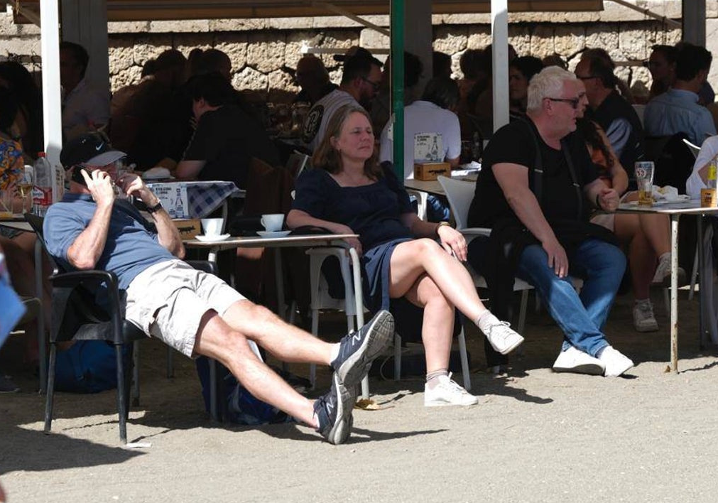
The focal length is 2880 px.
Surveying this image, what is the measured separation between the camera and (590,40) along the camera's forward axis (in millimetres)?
31046

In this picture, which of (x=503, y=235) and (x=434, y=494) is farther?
(x=503, y=235)

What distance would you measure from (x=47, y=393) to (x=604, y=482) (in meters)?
2.37

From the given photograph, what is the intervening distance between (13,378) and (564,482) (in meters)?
4.37

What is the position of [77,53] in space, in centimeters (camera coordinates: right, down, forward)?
(-174, -122, 1778)

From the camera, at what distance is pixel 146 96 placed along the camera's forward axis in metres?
17.3

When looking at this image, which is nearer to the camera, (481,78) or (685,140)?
(685,140)

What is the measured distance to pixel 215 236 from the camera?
439 inches

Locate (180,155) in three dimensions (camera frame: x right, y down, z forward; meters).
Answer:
(-0.99, -0.53, 15.90)

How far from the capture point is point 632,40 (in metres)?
31.1

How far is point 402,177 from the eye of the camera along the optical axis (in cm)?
1329

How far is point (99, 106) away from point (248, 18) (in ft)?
31.5

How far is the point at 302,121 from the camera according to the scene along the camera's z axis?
20.0m

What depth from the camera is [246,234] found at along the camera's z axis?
450 inches

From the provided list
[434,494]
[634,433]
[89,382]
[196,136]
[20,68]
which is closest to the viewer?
[434,494]

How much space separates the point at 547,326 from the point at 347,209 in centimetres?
321

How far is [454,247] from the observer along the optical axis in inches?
453

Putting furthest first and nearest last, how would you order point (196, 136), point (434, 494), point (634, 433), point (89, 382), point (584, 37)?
1. point (584, 37)
2. point (196, 136)
3. point (89, 382)
4. point (634, 433)
5. point (434, 494)

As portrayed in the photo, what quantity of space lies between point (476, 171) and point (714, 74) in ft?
53.5

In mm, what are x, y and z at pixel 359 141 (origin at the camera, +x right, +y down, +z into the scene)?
(3, -455, 11865)

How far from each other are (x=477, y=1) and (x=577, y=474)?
1788 centimetres

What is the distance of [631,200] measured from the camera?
12.9 meters

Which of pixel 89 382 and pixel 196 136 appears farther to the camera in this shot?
pixel 196 136
